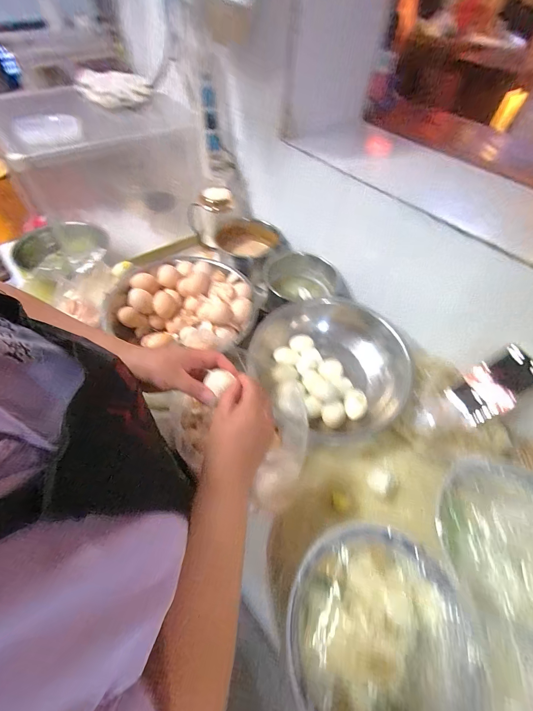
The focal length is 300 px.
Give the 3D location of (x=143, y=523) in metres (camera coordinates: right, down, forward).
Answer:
(-0.088, 0.121, 0.213)

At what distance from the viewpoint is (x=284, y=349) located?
1.979ft

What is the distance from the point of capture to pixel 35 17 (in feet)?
2.85

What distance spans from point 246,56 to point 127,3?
1.567 ft

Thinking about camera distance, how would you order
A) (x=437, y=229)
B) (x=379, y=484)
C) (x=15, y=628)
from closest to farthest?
(x=15, y=628) → (x=379, y=484) → (x=437, y=229)

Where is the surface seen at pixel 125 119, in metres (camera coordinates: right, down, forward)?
(-0.405, -0.675, 0.851)

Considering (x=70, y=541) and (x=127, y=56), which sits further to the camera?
(x=127, y=56)

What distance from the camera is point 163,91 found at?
859 mm

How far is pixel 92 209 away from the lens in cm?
108.1

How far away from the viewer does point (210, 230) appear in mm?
866

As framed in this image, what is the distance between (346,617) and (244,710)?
1085 mm

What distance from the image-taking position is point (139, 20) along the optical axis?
77.8cm

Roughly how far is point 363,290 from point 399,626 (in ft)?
2.40

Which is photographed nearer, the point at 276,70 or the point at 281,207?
the point at 276,70

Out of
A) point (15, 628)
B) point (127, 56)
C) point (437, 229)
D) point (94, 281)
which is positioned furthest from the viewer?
point (127, 56)

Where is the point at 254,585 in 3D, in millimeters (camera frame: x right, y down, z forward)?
(-16, 307, 396)

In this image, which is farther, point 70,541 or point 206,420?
point 206,420

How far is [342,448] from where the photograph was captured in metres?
0.51

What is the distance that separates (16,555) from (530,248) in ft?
2.88

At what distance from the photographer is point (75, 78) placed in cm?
90.8

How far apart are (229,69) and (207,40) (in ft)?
0.26

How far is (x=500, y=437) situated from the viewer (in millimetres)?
494

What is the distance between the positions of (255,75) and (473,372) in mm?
744
